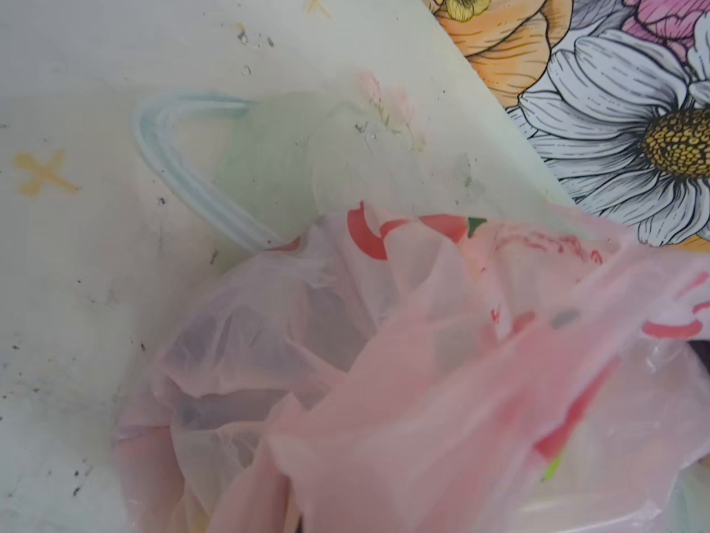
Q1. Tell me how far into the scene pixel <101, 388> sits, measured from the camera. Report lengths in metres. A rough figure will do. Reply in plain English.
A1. From the lens, pixel <101, 388> is about 0.16 metres away.

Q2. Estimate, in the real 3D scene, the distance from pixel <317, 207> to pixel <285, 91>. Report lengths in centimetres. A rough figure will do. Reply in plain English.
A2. Taking depth into account, pixel <317, 207> and pixel <285, 91> are 8 centimetres apart.

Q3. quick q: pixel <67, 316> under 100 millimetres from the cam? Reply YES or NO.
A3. NO.

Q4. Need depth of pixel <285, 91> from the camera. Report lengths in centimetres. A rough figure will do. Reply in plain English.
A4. Pixel <285, 91> is at a depth of 25 centimetres.

